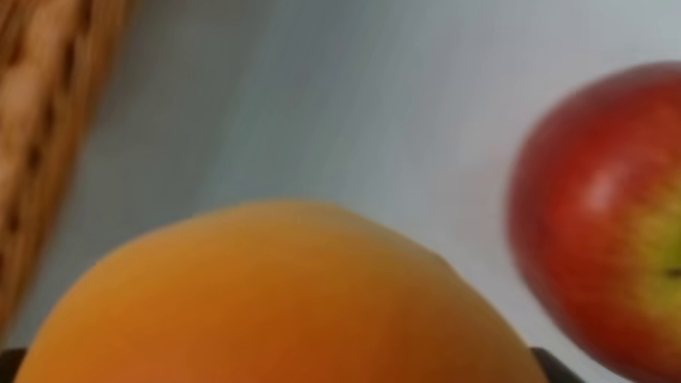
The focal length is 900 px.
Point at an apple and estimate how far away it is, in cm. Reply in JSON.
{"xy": [623, 229], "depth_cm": 20.0}
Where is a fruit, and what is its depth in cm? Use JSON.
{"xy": [276, 365], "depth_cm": 7.7}
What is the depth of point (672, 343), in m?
0.204
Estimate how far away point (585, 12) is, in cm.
26.1
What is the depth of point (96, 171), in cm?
27.8
